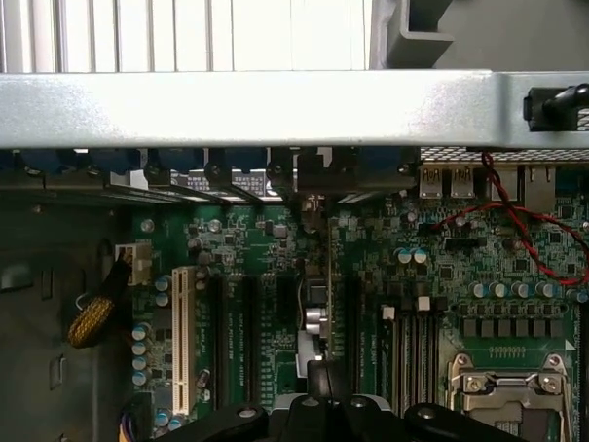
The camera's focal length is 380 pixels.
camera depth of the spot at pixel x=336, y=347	0.232 meters.
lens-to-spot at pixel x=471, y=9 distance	0.245 meters.
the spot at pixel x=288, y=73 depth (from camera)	0.084 meters.
